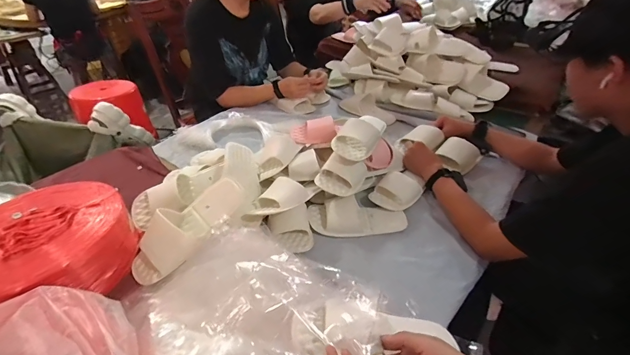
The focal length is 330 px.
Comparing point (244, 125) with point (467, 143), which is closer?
point (467, 143)

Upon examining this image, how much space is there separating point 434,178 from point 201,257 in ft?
1.849

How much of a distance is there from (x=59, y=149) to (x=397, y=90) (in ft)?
3.960

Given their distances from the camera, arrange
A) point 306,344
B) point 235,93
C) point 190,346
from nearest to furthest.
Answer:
point 306,344 → point 190,346 → point 235,93

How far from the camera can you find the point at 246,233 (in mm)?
616

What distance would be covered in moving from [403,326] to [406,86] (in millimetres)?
880

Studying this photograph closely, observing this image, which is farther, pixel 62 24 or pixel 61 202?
pixel 62 24

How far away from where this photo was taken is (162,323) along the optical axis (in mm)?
546

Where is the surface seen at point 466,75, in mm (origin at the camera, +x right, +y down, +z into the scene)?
(527, -355, 1132)

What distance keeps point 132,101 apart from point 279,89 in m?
0.609

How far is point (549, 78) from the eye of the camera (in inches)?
44.06

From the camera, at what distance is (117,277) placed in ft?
2.136

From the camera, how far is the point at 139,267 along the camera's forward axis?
0.656 meters

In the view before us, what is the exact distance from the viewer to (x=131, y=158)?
37.04 inches

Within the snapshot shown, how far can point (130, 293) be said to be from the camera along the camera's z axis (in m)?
0.626

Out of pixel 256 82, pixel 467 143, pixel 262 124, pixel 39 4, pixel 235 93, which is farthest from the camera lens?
pixel 39 4

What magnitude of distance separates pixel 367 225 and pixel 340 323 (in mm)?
325

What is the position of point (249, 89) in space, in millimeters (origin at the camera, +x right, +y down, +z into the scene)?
(-235, -313, 1167)

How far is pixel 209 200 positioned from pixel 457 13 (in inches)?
56.61

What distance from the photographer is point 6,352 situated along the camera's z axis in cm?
38.5

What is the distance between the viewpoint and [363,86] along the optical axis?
46.43 inches

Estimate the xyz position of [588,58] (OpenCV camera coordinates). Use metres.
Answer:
(0.460, -0.200, 0.548)

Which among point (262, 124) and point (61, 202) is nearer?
point (61, 202)
